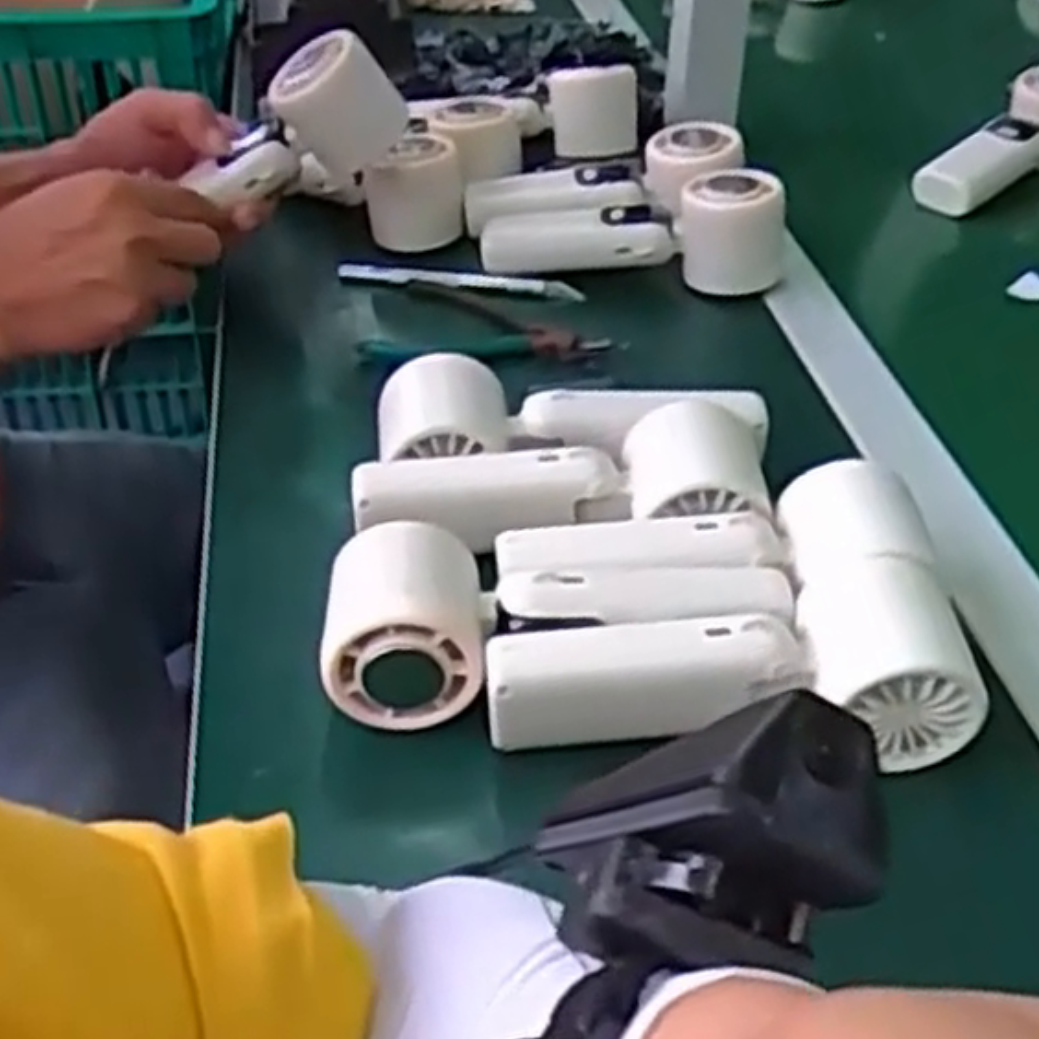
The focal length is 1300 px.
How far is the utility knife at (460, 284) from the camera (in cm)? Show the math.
Edges: (337, 271), (580, 292)
Physical size across the view: about 13.9 cm
Apparent size = sqrt((580 - 337)^2 + (292 - 271)^2) = 244 px
Distance = focal length * physical size / apparent size = 1300 * 13.9 / 244 = 74.1 cm
